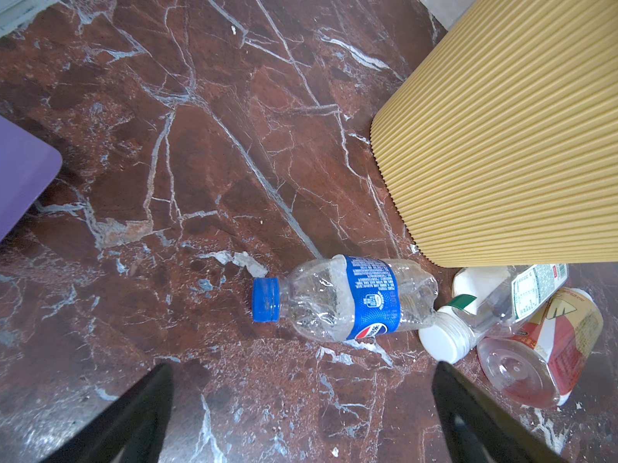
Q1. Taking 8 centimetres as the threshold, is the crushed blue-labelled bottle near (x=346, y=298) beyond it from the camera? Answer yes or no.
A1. yes

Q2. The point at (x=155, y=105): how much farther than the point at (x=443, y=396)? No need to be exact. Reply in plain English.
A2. About 12 centimetres.

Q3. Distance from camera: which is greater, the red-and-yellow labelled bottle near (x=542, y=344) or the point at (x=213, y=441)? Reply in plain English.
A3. The red-and-yellow labelled bottle near (x=542, y=344), by depth.

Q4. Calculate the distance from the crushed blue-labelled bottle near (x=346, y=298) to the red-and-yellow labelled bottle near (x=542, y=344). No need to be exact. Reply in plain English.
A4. Around 21 centimetres, point to point.

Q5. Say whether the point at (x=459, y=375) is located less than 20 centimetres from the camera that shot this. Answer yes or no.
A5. yes

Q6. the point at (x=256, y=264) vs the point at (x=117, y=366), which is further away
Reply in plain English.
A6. The point at (x=256, y=264).

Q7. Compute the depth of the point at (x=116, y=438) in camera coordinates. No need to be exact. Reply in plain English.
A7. I'd say 7 centimetres.

